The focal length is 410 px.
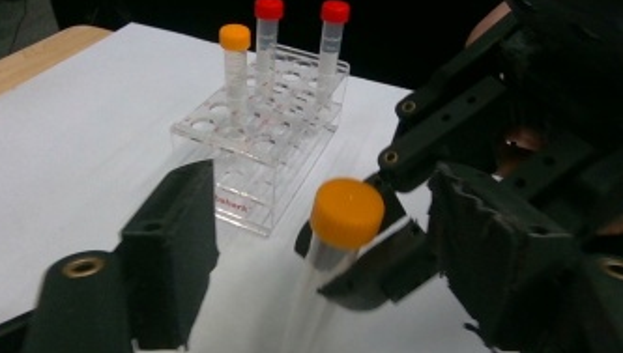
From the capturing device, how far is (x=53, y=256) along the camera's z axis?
0.265m

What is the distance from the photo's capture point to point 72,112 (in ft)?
1.262

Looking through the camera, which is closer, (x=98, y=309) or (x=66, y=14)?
(x=98, y=309)

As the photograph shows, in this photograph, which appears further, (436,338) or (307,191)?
(307,191)

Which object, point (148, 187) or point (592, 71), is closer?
point (592, 71)

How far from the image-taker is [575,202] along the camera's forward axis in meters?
0.119

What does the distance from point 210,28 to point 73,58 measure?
0.758 metres

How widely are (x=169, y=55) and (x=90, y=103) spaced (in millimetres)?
128

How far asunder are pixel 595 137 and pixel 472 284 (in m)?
0.074

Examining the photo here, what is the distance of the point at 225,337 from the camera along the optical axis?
0.240 m

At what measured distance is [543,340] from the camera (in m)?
0.075

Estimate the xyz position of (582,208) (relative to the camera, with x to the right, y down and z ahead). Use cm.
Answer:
(7.5, 0.9, 11.7)

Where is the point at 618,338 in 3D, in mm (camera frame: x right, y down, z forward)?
(39, 21, 53)

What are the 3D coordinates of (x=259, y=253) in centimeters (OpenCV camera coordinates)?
(-3.8, 5.5, 29.0)

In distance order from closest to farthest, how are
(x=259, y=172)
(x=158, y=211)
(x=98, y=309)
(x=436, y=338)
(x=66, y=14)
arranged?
(x=98, y=309)
(x=158, y=211)
(x=436, y=338)
(x=259, y=172)
(x=66, y=14)

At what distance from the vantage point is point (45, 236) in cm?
27.6

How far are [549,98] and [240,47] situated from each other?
20.1 cm

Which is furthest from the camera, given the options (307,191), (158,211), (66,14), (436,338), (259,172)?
(66,14)

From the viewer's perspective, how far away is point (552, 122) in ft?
0.457

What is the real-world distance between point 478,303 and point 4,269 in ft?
0.959

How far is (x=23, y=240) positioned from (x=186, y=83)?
9.39 inches

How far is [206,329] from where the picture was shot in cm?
24.3

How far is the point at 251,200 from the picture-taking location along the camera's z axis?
310mm
